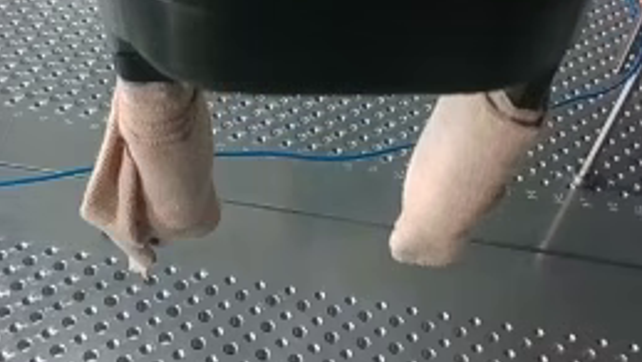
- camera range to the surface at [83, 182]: 53.2 cm.
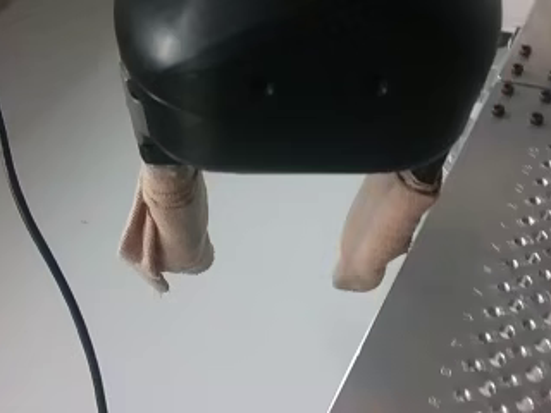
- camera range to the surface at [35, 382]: 106.0 cm.
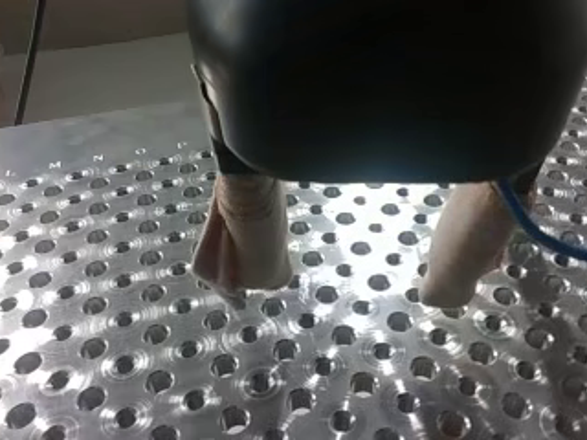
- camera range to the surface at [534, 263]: 20.3 cm.
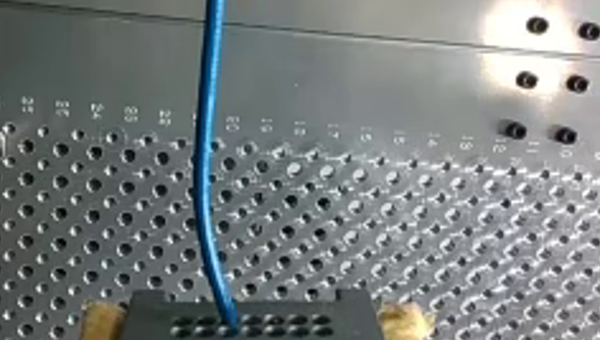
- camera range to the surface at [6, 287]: 46.3 cm.
